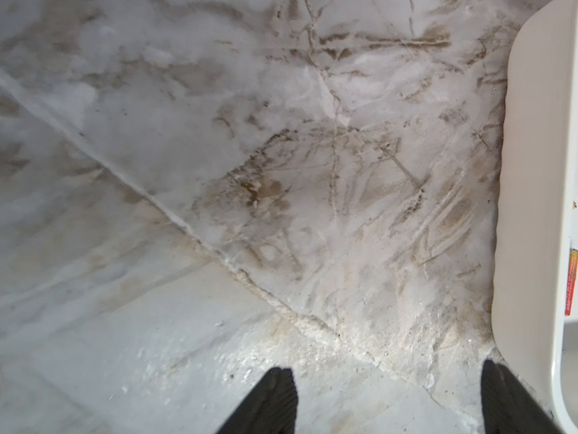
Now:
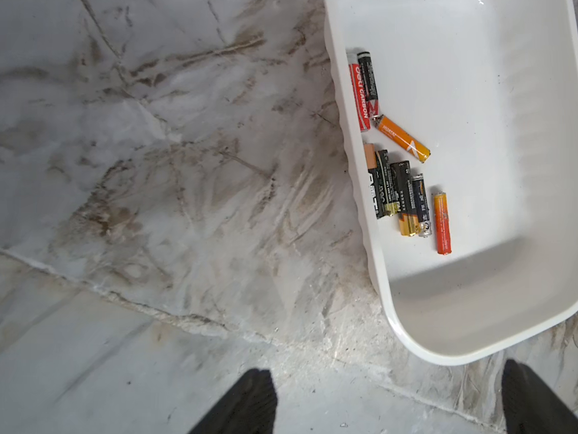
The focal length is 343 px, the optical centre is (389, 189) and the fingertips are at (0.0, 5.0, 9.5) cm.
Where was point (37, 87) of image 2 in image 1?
[228, 28]
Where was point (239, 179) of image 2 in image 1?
[391, 181]
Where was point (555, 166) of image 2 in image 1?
out of view
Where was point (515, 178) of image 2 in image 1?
out of view
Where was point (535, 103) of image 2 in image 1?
out of view
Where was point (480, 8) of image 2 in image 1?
out of view
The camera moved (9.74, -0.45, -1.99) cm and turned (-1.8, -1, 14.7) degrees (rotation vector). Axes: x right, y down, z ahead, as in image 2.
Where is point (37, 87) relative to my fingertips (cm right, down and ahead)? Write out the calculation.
In image 1: (228, 28)
Lens distortion: small
With the camera's turn undone = (228, 28) rotated by (1.8, 1, -14.7) degrees = (196, 62)
Parallax in x = 196 - 37 = 159 px
Pixels from centre = 196 - 389 = -193 px
Depth = (focal length * move right - pixels from centre * move ahead) / parallax = (343 * 9.74 - (-193) * (-1.99)) / 159 = (3340.82 - 384.07) / 159 = 2956.75 / 159 = 18.6 cm
Right of the camera: about -19.1 cm
Down from the camera: about -5.2 cm
Offset = (right, down, depth) - fingertips = (-19.1, -5.2, 18.6) - (0.0, 5.0, 9.5) = (-19.1, -10.2, 9.1) cm
Between the fingers? no
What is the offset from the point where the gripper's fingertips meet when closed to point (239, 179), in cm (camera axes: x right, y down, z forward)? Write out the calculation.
In image 1: (391, 181)
Lens distortion: small
With the camera's turn undone = (391, 181) rotated by (1.8, 1, -14.7) degrees = (393, 169)
Parallax in x = 393 - 239 = 154 px
Pixels from centre = 393 - 389 = 4 px
Depth = (focal length * move right - pixels from centre * move ahead) / parallax = (343 * 9.74 - 4 * (-1.99)) / 154 = (3340.82 - (-7.96)) / 154 = 3348.78 / 154 = 21.7 cm
Right of the camera = (x - centre x) * depth / focal length = (239 - 389) * 21.7 / 343 = -9.5 cm
Down from the camera = (y - centre y) * depth / focal length = (179 - 189) * 21.7 / 343 = -0.6 cm
Offset = (right, down, depth) - fingertips = (-9.5, -0.6, 21.7) - (0.0, 5.0, 9.5) = (-9.5, -5.6, 12.2) cm
Between the fingers? no
